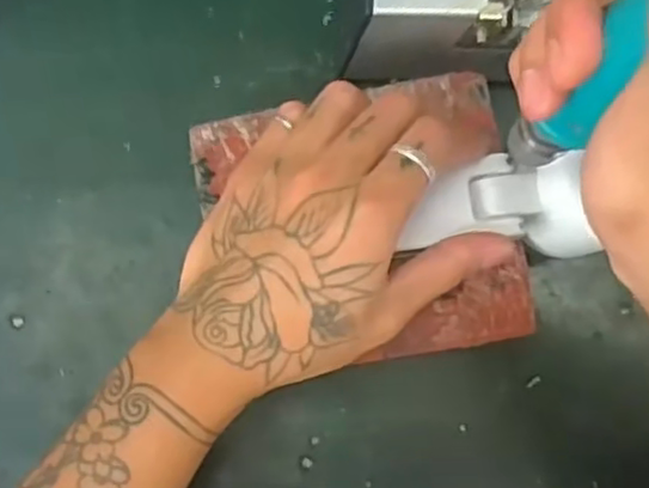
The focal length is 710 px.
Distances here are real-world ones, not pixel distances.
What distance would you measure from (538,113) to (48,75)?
25.3 cm

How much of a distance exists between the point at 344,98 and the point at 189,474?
17.5cm

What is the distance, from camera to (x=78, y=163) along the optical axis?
0.376 m

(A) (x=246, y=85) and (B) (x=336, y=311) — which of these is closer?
(B) (x=336, y=311)

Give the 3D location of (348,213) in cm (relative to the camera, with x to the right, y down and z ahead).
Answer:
(0.7, -1.1, 28.5)

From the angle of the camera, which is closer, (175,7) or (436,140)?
(436,140)

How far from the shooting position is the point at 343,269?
0.286 m

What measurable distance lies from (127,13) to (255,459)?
0.254 m

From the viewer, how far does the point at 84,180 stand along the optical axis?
37.6cm

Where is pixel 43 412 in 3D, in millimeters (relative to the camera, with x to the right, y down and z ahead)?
(-149, 89, 349)

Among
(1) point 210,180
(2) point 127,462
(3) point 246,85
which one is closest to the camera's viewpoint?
(2) point 127,462

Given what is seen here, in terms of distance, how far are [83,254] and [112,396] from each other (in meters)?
0.108

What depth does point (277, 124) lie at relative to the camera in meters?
0.334

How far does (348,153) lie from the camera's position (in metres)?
0.301

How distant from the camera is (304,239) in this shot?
28.7 cm

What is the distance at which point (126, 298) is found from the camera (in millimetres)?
370

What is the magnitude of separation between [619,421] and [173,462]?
0.799 ft

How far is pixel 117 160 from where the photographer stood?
14.96 inches

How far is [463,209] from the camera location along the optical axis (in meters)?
0.341

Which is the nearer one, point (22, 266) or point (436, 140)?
point (436, 140)

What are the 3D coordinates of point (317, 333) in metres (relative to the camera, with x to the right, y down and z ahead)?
(-0.005, 0.037, 0.294)

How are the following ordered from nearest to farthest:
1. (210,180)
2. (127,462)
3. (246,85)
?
(127,462) → (210,180) → (246,85)

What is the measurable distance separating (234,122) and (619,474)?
10.42 inches
